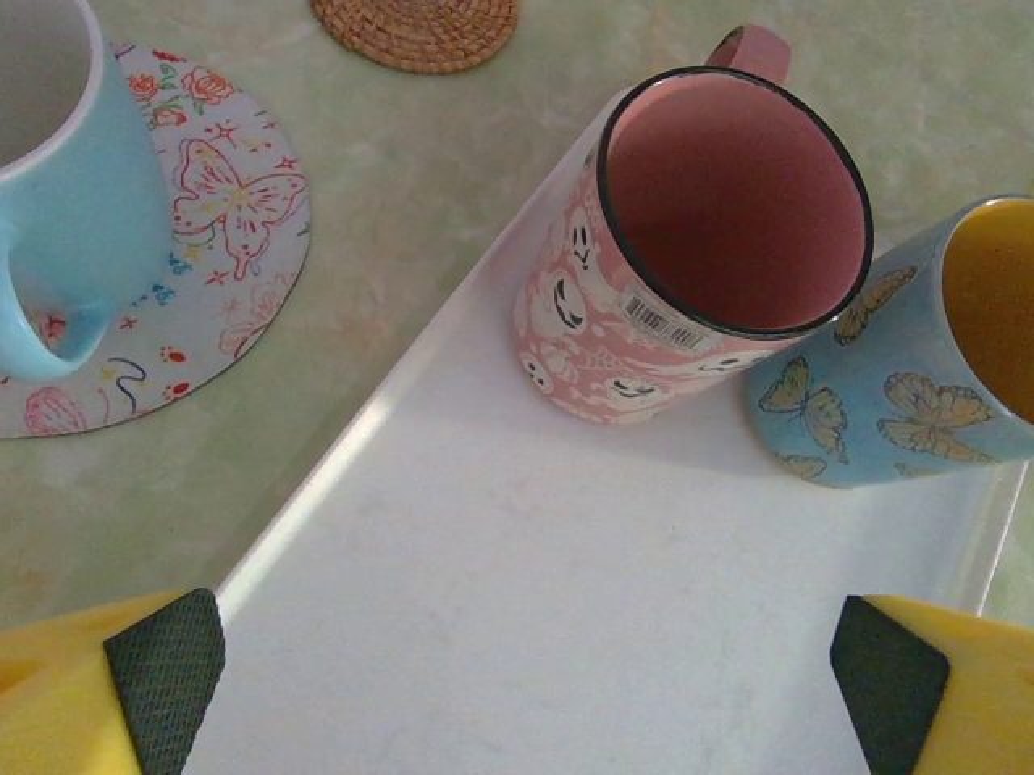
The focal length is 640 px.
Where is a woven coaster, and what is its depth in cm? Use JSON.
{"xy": [414, 36], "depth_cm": 30.9}
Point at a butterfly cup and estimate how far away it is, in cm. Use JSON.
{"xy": [913, 386], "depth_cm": 20.9}
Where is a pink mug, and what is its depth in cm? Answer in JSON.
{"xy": [708, 241], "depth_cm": 25.1}
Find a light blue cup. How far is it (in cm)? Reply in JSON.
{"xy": [84, 197], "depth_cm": 17.4}
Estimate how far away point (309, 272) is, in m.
0.270
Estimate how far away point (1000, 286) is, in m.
0.228
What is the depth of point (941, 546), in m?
0.294
